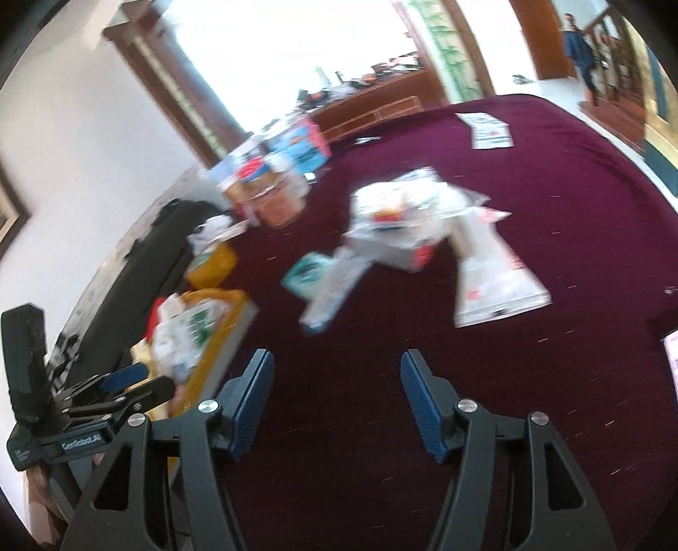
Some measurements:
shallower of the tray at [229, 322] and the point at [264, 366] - The point at [264, 366].
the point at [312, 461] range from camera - 16.8 cm.
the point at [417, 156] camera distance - 43.9 cm.
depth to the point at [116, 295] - 98.1 cm.
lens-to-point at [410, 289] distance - 24.4 cm.
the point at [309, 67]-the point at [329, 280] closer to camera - The point at [329, 280].
